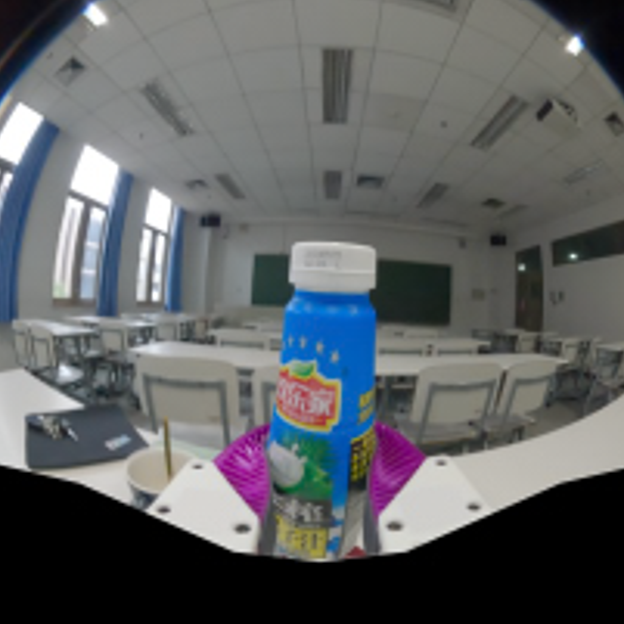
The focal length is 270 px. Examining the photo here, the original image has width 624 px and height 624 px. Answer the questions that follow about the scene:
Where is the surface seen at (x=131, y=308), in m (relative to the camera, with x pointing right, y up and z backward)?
(-3.274, 0.069, -4.146)

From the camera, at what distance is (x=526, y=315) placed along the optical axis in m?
4.944

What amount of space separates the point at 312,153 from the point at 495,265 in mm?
6033

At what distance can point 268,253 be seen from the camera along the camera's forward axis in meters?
6.505

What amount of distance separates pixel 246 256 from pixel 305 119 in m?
4.337

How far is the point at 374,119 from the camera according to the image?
2473mm

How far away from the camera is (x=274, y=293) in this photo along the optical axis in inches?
254.66

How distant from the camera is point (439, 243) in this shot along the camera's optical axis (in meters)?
6.396

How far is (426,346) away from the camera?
7.403 ft

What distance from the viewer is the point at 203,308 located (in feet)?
19.919

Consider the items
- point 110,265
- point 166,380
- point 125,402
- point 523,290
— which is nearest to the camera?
point 166,380

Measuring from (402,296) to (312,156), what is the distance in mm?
4118

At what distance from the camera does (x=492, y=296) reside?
634.8 centimetres

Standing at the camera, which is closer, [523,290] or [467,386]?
[467,386]

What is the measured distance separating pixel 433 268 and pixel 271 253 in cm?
407.5

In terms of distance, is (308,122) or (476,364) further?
(308,122)

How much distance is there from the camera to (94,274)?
3.176 meters

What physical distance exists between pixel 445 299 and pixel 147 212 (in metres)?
7.111

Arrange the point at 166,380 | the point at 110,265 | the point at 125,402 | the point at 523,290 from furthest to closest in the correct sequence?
the point at 523,290, the point at 110,265, the point at 125,402, the point at 166,380

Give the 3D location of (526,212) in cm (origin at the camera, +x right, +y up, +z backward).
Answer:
(442.9, 210.1, -400.9)

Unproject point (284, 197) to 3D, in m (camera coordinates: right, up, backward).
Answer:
(-0.565, 2.283, -5.058)

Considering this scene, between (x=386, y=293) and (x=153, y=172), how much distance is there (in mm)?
5646
